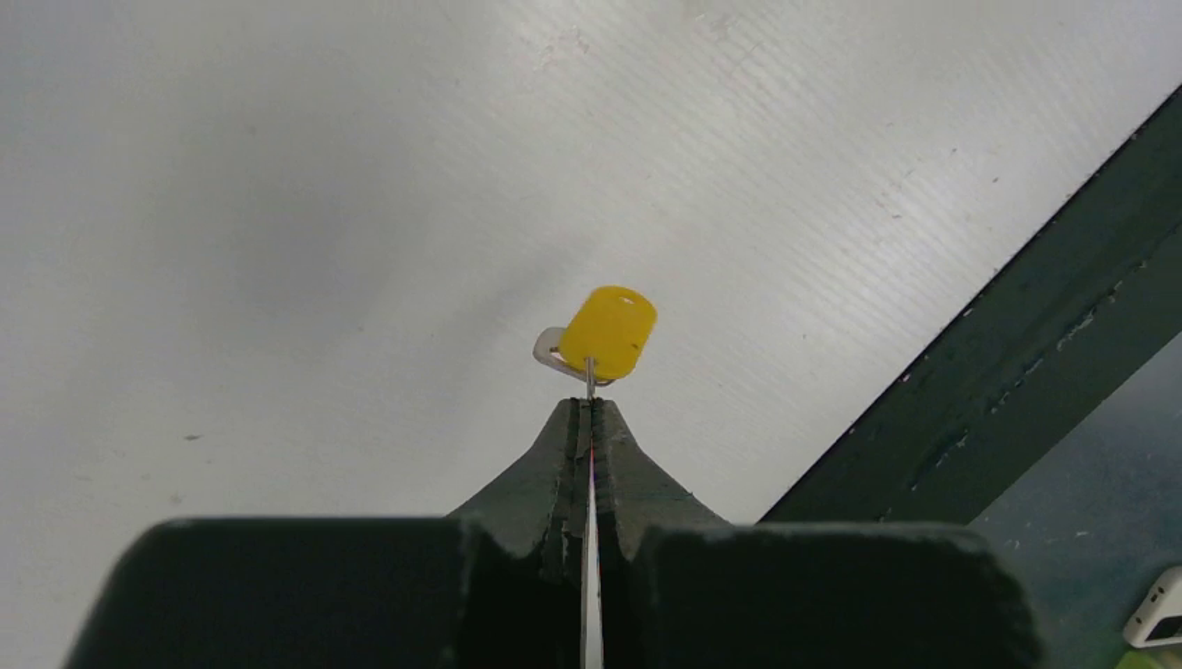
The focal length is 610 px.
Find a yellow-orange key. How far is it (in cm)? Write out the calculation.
Location: (605, 335)
Opposite edges: (575, 376), (617, 287)
Apparent size = √((617 − 575)² + (376 − 287)²) = 98 px
Physical size ≈ 2.8 cm
Distance from the camera = focal length × physical size / apparent size = 610 × 2.8 / 98 = 17.4 cm
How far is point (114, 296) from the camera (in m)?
0.23
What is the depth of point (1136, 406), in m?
0.36
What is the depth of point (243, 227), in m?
0.23
